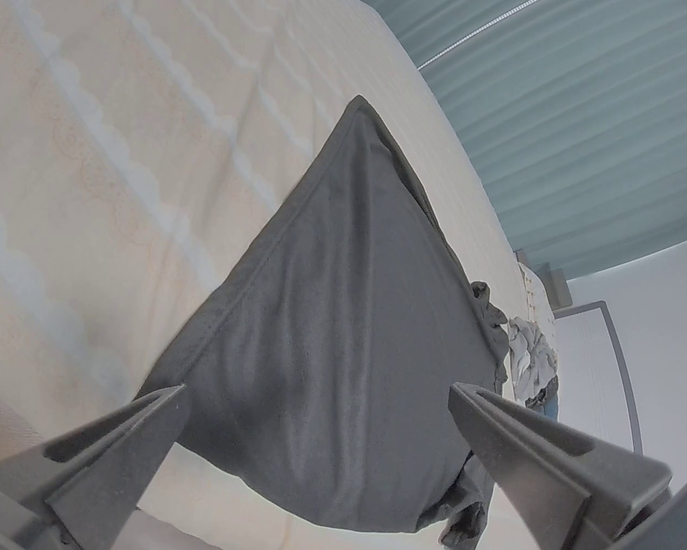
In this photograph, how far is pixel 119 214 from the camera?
0.370 ft

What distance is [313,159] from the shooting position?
24.7cm

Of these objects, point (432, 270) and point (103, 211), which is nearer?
point (103, 211)

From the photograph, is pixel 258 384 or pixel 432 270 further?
pixel 432 270

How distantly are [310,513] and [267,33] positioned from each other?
1.452 feet

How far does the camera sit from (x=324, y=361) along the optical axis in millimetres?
193

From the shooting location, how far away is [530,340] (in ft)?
2.425

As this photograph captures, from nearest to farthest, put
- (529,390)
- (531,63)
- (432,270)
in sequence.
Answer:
(432,270), (529,390), (531,63)

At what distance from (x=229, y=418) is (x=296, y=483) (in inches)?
2.56

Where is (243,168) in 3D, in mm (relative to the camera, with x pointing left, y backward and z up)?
(70, -182, 74)

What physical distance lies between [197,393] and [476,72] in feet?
5.619

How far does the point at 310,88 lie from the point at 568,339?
72.80 inches

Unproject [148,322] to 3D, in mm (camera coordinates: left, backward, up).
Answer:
(93, -116, -24)

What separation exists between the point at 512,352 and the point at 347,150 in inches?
27.34

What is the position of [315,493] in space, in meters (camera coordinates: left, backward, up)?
(0.015, -0.158, -0.143)

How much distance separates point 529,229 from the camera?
164.1 centimetres

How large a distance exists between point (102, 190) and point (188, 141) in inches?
2.58

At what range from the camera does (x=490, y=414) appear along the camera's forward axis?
71 mm

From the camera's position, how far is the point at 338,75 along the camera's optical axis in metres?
0.350

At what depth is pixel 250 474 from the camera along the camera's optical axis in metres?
0.134

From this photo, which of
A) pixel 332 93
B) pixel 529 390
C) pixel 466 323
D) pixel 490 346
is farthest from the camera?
pixel 529 390

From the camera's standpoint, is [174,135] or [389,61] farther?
[389,61]

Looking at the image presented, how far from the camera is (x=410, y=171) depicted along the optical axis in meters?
0.390
